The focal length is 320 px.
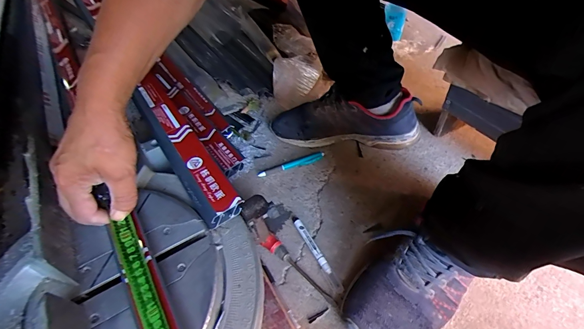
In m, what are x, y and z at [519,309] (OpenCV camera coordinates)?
(0.299, 0.191, 0.415)

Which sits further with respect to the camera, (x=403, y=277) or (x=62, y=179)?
(x=403, y=277)

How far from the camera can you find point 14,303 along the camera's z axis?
0.34 metres

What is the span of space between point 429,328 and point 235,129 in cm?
47.8

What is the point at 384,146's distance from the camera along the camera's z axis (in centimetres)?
61.7

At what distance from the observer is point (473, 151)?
0.60 metres

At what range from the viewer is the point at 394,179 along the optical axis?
0.57m

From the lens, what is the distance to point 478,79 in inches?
18.26

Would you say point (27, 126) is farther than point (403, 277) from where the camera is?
Yes

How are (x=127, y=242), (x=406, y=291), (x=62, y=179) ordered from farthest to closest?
(x=406, y=291) → (x=127, y=242) → (x=62, y=179)

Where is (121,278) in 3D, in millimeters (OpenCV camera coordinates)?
(-198, 132, 366)

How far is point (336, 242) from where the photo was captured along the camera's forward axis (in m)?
0.49

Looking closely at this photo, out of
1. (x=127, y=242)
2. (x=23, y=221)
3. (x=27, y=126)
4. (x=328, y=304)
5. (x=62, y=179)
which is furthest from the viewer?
(x=27, y=126)

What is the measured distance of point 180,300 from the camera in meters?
0.34

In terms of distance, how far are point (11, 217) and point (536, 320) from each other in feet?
2.57

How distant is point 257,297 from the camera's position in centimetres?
36.1

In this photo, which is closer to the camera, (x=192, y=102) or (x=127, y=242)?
(x=127, y=242)

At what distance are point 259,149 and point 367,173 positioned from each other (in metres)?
0.22

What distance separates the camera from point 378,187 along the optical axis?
1.855 feet

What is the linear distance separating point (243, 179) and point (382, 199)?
0.25 m

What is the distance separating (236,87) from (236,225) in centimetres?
42.9

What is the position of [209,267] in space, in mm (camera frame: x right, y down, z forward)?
(-95, 119, 364)

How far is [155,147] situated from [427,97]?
23.04 inches
